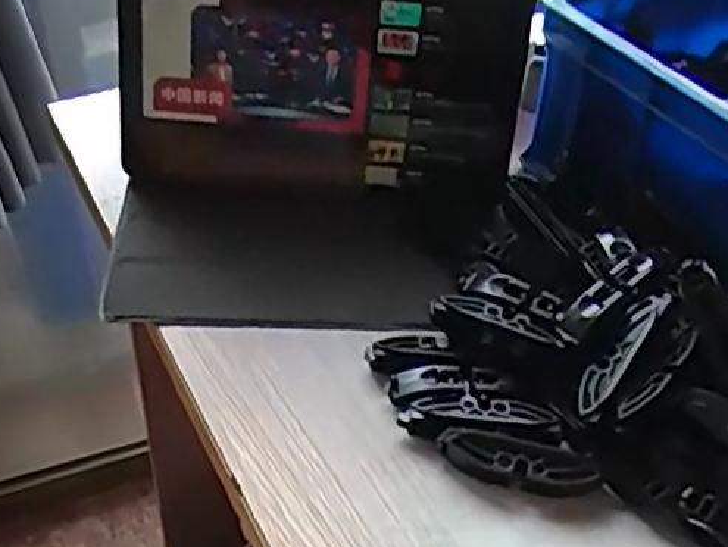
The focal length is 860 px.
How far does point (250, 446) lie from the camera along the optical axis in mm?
428

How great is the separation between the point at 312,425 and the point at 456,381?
0.259 feet

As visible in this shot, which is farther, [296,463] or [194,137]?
[194,137]

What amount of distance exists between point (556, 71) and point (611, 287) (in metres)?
0.186

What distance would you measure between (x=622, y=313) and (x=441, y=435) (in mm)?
111

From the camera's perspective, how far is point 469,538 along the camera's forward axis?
41.2 cm

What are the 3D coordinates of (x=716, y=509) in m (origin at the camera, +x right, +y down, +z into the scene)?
(0.163, 0.109, 0.411)

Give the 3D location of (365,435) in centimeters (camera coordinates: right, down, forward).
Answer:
(0.1, 8.2, 44.2)

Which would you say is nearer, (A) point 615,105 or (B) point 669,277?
(B) point 669,277

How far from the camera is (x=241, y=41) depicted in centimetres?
55.0

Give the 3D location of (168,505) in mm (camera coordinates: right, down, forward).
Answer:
(-233, 276, 1026)

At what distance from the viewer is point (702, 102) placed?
0.469m

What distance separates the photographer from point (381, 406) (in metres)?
0.459

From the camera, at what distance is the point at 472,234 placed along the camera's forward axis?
58.6 cm

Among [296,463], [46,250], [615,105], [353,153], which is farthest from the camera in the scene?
[46,250]

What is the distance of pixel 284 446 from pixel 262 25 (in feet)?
0.888

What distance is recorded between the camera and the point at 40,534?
1.185 m

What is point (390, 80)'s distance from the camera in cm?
55.6

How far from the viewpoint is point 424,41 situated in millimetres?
541

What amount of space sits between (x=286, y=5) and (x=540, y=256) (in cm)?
22.6

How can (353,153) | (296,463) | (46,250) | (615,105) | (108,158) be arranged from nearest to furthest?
1. (296,463)
2. (615,105)
3. (353,153)
4. (108,158)
5. (46,250)

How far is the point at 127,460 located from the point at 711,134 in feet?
3.205

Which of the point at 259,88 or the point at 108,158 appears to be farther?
the point at 108,158
